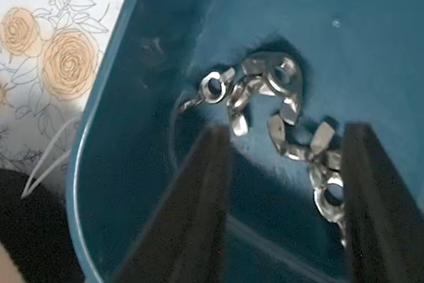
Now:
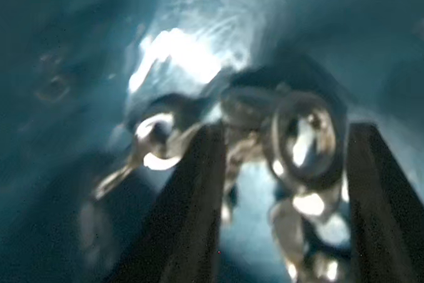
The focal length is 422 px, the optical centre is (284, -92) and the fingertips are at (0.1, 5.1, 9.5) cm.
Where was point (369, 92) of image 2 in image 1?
[312, 54]
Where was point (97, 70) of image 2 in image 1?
[182, 49]
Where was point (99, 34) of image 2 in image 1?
[184, 28]
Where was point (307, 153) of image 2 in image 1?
[287, 76]
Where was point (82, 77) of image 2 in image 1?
[173, 51]
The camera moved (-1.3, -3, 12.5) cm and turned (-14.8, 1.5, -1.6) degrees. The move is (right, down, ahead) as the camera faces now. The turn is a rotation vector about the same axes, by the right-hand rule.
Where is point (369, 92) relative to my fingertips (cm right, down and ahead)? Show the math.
Match in image 1: (312, 54)
Lens distortion: small
With the camera's turn undone = (312, 54) rotated by (14.8, -1.5, 1.6) degrees = (297, -60)
Shift in y = -60 - 92 = -152 px
Pixels from centre = -60 - (-92) = 32 px
Depth = (focal length * move down - pixels from centre * move ahead) / shift = (422 * (-3) - 32 * 12.5) / (-152) = (-1266 - 400) / (-152) = -1666 / (-152) = 11.0 cm
Right of the camera ≈ 2.2 cm
Down from the camera ≈ 4.5 cm
From the fingertips = (right, down, depth) - fingertips = (2.2, 4.5, 11.0) - (0.1, 5.1, 9.5) = (2.1, -0.6, 1.5) cm
If I closed now, would that point be between the fingertips? no
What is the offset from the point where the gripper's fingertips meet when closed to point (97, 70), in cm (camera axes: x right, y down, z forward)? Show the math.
Match in image 1: (182, 49)
Lens distortion: small
With the camera's turn undone = (182, 49) rotated by (14.8, -1.5, 1.6) degrees = (173, -67)
Shift in y = -67 - 70 = -137 px
Pixels from centre = -67 - (-92) = 25 px
Depth = (focal length * move down - pixels from centre * move ahead) / shift = (422 * (-3) - 25 * 12.5) / (-137) = (-1266 - 312.5) / (-137) = -1578.5 / (-137) = 11.5 cm
Right of the camera ≈ -5.1 cm
Down from the camera ≈ 4.1 cm
From the fingertips = (right, down, depth) - fingertips = (-5.1, 4.1, 11.5) - (0.1, 5.1, 9.5) = (-5.2, -1.0, 2.0) cm
If I closed now, would that point be between the fingertips? no
